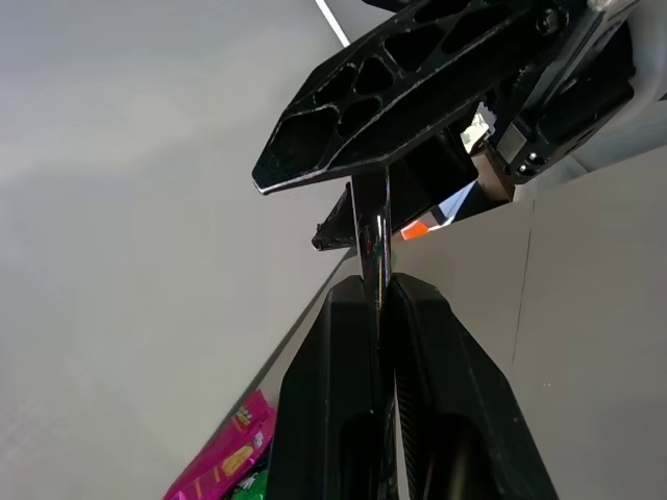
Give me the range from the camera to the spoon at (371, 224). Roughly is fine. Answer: The depth is 9 cm.
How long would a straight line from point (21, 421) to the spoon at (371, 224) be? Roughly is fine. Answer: It comes to 62 cm.
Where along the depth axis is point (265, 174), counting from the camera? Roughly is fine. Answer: Depth: 9 cm.
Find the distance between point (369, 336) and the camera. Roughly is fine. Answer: Somewhere near 7 cm.
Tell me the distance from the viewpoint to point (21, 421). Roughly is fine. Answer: It's roughly 51 cm from the lens.
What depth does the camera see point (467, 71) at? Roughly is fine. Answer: Looks like 8 cm.
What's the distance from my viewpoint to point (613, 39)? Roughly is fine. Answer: Estimated at 11 cm.
